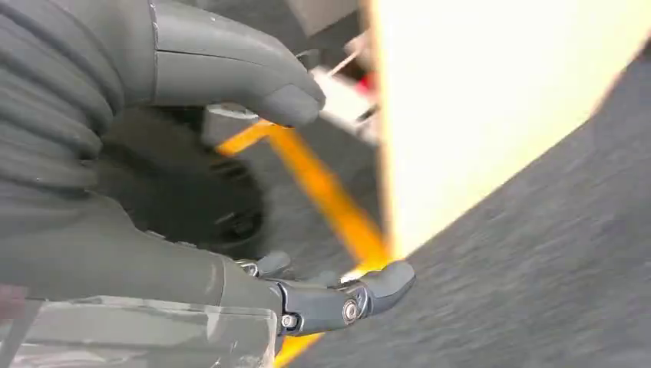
Not the pixel distance, the real one: how far is pixel column 252, row 156 from pixel column 428, row 260? (Unit: mm) Just the number.
518
What's the 3D distance pixel column 383, row 339 to pixel column 371, row 168? (Unit: mm) Just the number.
390
the depth at pixel column 428, row 260? (Unit: mm) Just the number.
670
Does the gap between the lens and pixel column 252, row 156 exceed 2000 mm? Yes or no?
no
